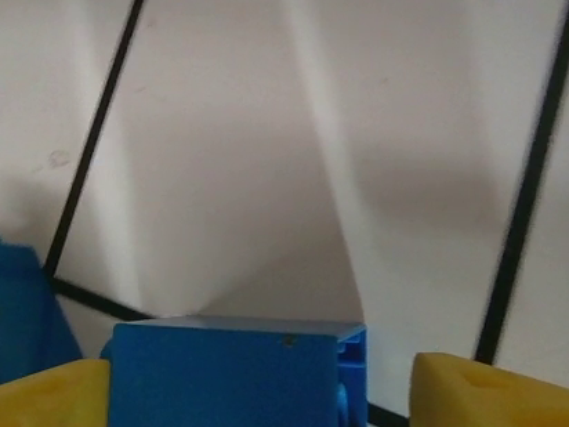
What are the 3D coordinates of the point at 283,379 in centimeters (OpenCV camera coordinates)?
(0.0, 2.5, 8.3)

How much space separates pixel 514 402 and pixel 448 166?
50 mm

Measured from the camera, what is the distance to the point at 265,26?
0.126 metres

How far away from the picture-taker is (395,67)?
11.6cm

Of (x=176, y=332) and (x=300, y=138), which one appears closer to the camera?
(x=176, y=332)

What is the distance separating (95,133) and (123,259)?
0.033 m

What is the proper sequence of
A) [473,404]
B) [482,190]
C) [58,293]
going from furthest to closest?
[58,293]
[482,190]
[473,404]

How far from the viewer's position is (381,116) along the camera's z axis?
11.6cm

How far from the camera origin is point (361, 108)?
117 millimetres

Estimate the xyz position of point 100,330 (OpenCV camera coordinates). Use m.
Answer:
(-0.044, 0.028, 0.128)

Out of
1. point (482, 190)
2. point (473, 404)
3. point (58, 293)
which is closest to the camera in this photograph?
point (473, 404)

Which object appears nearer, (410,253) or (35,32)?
(410,253)

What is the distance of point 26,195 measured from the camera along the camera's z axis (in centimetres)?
13.9

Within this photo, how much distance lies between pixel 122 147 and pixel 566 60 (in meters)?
0.099

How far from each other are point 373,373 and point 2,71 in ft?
0.415

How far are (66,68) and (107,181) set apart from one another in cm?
3.5

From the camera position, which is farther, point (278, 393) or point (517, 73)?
point (517, 73)

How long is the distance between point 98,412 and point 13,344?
0.123 ft

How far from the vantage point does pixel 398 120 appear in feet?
0.377

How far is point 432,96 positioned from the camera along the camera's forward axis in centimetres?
11.3

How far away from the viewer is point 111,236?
5.13 inches

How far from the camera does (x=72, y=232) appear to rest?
0.134 m

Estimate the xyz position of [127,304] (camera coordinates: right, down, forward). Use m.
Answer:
(-0.037, 0.021, 0.127)
